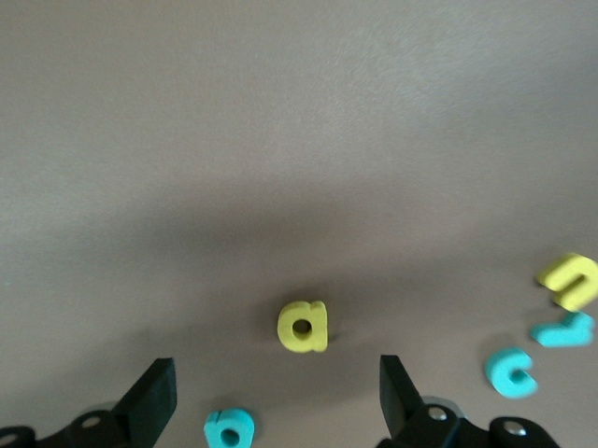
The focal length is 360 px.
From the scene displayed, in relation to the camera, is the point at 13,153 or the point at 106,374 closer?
the point at 13,153

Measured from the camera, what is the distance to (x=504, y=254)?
0.587 feet

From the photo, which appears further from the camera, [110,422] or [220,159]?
[220,159]

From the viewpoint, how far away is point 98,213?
17.7 cm

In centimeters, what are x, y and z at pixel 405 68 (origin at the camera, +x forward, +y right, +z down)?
(16.2, 4.7, -7.2)

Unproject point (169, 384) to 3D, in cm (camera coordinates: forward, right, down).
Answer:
(14.5, -5.3, 6.3)

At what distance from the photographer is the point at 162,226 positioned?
178mm

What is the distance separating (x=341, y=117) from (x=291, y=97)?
2.5 centimetres

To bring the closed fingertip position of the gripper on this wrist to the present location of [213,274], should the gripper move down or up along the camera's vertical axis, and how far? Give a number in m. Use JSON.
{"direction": "up", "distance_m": 0.039}

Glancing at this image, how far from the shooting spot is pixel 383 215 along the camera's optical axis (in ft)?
0.576

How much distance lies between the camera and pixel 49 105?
16.7 cm

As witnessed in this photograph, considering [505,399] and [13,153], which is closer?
[13,153]

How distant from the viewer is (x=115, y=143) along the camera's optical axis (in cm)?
17.0

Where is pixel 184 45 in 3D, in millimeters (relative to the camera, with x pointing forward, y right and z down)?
(161, -53, -82)

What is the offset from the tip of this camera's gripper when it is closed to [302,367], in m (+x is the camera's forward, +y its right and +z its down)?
(0.029, 0.011, 0.012)

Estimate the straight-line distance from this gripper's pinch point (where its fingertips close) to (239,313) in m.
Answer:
0.036

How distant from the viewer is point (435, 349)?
0.190 m

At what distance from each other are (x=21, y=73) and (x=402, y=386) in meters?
0.209

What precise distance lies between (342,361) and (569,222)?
13.3 centimetres

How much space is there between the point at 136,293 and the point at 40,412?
0.306 ft

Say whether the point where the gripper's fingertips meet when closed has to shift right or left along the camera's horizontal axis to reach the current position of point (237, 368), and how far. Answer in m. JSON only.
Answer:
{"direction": "left", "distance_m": 0.024}

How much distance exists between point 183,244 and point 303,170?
0.069m

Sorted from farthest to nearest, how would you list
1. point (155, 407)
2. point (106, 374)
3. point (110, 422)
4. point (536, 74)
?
point (106, 374), point (536, 74), point (155, 407), point (110, 422)

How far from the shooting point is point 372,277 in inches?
7.17

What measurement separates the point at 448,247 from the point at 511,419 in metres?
0.091

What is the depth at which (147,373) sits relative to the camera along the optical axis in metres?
0.134

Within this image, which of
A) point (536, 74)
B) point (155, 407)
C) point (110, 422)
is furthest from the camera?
point (536, 74)
